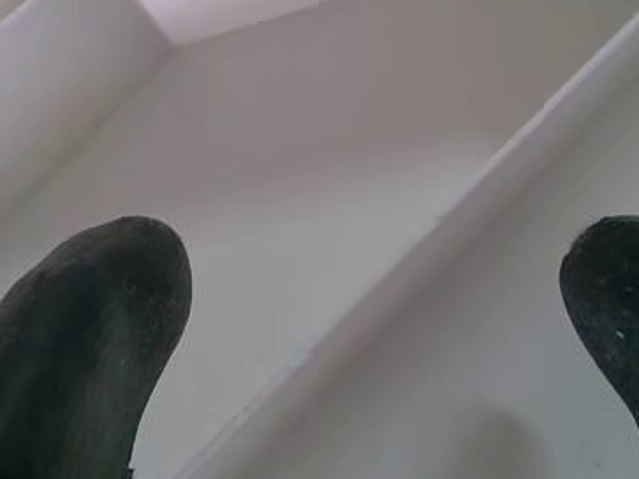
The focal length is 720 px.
**From this vantage point, how far off is the spot at pixel [139, 73]?**
19.0 centimetres

**Which is nearer to us in this shot, the spot at pixel [14, 53] or the spot at pixel [356, 428]?**
The spot at pixel [356, 428]

**Which is closer to the camera if you compare the spot at pixel [67, 275] and the spot at pixel [111, 44]?**
The spot at pixel [67, 275]

**What's the range from the camera to the spot at pixel [129, 235]?**
8.9 centimetres

**Estimate the distance between the camera and the spot at pixel [18, 32].**
16.1 centimetres

**If I drew a straight line from the spot at pixel [111, 44] to the spot at pixel [14, 53], how long would it be?**
2.5 centimetres

